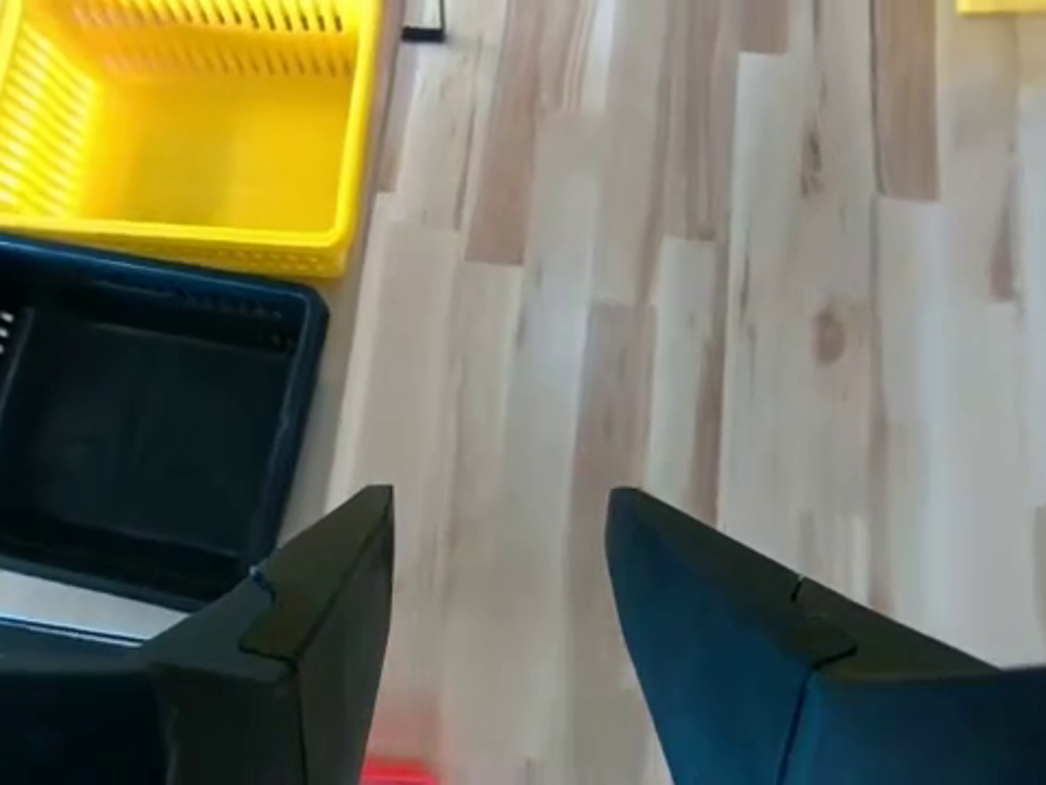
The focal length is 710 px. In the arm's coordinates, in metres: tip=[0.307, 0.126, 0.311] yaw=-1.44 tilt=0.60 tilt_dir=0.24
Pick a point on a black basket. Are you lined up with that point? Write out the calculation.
Black basket: pixel (68, 439)
Going straight down, the gripper lands at: (510, 561)
Error right in the image ≈ -0.179 m
Error up in the image ≈ 0.046 m
Image right, in the arm's axes = (cos(yaw), sin(yaw)) = (cos(-1.44), sin(-1.44)) = (0.130, -0.991)
Image up, in the arm's axes = (-sin(yaw), cos(yaw)) = (0.991, 0.130)
Move = error right × image right + error up × image up = -0.179 × (0.130, -0.991) + 0.046 × (0.991, 0.130) = (0.022, 0.183) m
Target = tip + move = (0.307, 0.126) + (0.022, 0.183) = (0.329, 0.309) m
Length of the move = √(0.022² + 0.183²) = 0.184 m
Lined up (within 0.02 m)? 0.184 ≥ 0.02, so no
